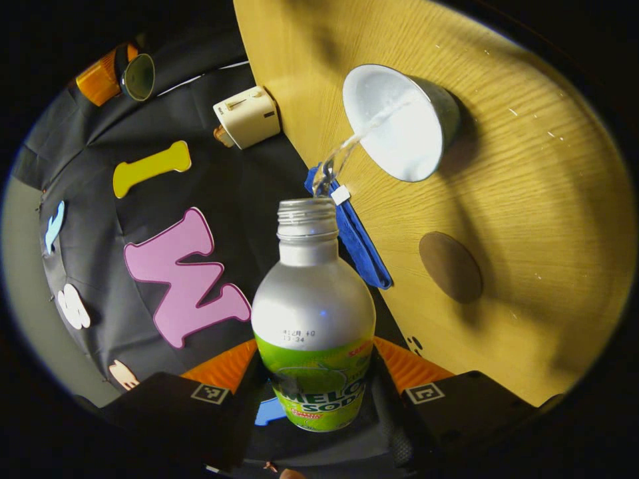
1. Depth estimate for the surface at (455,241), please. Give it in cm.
17.3 cm
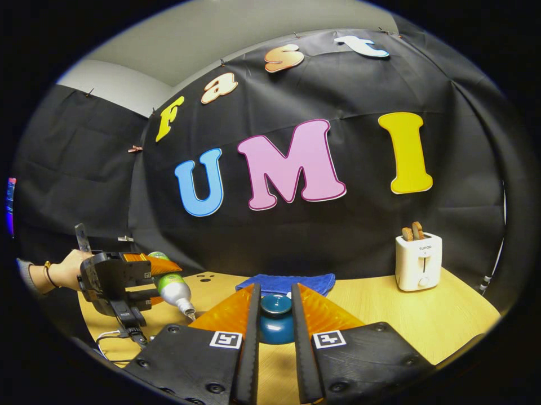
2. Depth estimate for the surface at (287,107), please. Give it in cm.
64.0 cm
